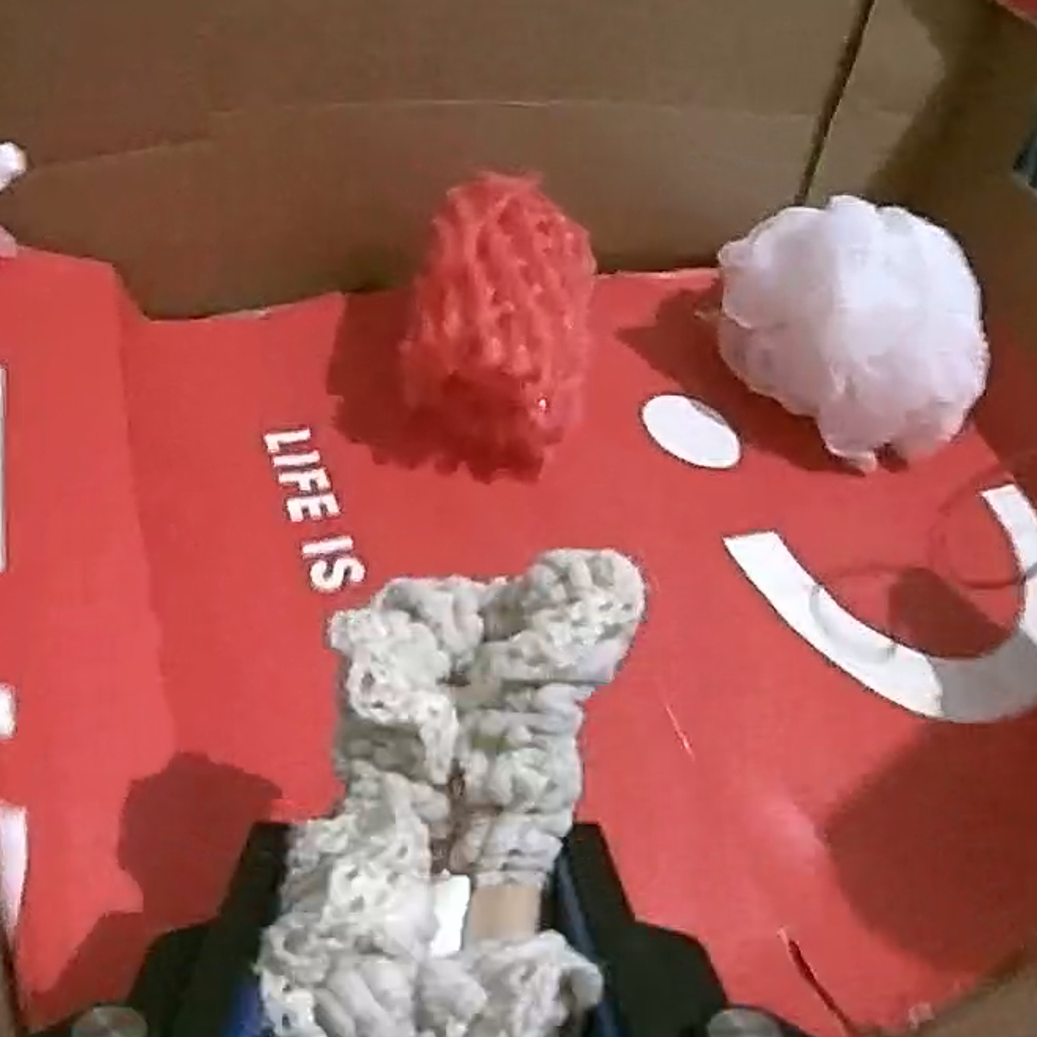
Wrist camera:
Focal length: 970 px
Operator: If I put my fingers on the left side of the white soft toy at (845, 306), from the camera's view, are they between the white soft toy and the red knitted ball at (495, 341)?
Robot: yes
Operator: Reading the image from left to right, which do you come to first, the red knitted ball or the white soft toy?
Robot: the red knitted ball
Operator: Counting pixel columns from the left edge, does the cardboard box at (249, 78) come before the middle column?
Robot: yes
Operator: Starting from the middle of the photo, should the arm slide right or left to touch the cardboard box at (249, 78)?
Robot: left
